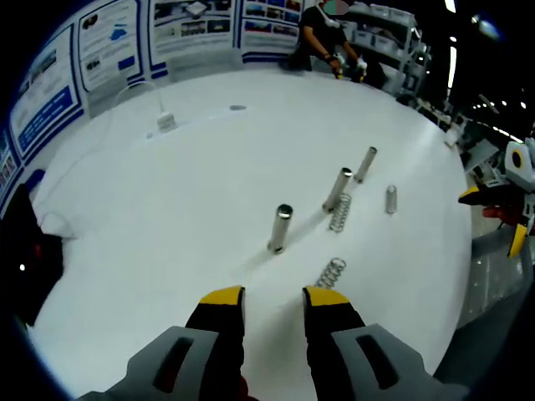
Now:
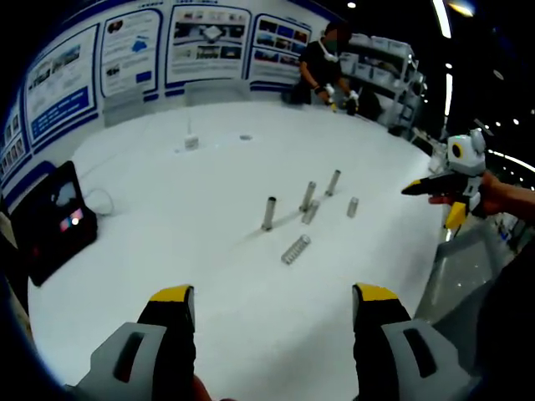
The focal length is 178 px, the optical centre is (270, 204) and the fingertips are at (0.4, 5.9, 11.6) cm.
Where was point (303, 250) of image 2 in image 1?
[339, 277]
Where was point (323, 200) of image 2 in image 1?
[352, 190]
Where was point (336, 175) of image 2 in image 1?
[370, 155]
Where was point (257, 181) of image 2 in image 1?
[255, 167]
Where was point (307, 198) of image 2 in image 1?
[337, 192]
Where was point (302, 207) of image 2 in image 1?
[327, 205]
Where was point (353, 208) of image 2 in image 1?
[391, 201]
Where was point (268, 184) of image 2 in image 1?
[271, 173]
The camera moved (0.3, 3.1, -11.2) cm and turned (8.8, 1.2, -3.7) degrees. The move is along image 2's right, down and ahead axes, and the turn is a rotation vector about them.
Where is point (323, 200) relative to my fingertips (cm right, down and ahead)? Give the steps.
Match in image 1: (352, 190)
Lens distortion: too large to triangulate
Estimated depth ≈ 34.1 cm
Right of the camera ≈ 10.5 cm
Down from the camera ≈ -0.9 cm
From the fingertips = (right, down, depth) - fingertips = (10.5, -0.9, 34.1) - (0.4, 5.9, 11.6) = (10.1, -6.8, 22.5) cm
Between the fingers? no
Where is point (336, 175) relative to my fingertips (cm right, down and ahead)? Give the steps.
Match in image 1: (370, 155)
Lens distortion: too large to triangulate
Estimated depth ≈ 32.2 cm
Right of the camera ≈ 12.7 cm
Down from the camera ≈ -5.6 cm
From the fingertips = (right, down, depth) - fingertips = (12.7, -5.6, 32.2) - (0.4, 5.9, 11.6) = (12.3, -11.5, 20.6) cm
Between the fingers? no
